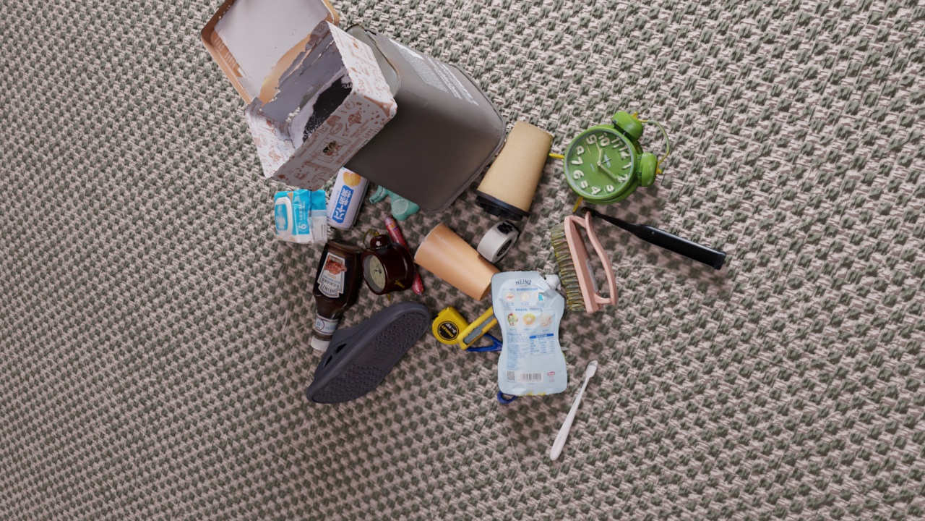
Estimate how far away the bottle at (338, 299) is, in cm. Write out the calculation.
Edge pixels: (348, 242), (319, 351)
True size across the view: about 19.7 cm
Size in pixels = sqrt((348 - 319)^2 + (351 - 242)^2) = 113 px
Focal length: about 660 px
Distance from the camera = focal length * true size / size in pixels = 660 * 19.7 / 113 = 115.1 cm
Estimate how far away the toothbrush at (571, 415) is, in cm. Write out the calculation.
Edge pixels: (594, 360), (551, 460)
True size across the view: about 16.8 cm
Size in pixels = sqrt((594 - 551)^2 + (460 - 360)^2) = 109 px
Distance from the camera = focal length * true size / size in pixels = 660 * 16.8 / 109 = 101.7 cm
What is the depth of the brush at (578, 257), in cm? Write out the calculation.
Edge pixels: (571, 215), (596, 311)
True size across the view: about 14.6 cm
Size in pixels = sqrt((596 - 571)^2 + (311 - 215)^2) = 99 px
Distance from the camera = focal length * true size / size in pixels = 660 * 14.6 / 99 = 97.3 cm
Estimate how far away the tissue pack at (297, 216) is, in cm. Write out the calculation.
Edge pixels: (301, 189), (301, 243)
True size across the view: about 9.3 cm
Size in pixels = 243 - 189 = 54 px
Distance from the camera = focal length * true size / size in pixels = 660 * 9.3 / 54 = 113.7 cm
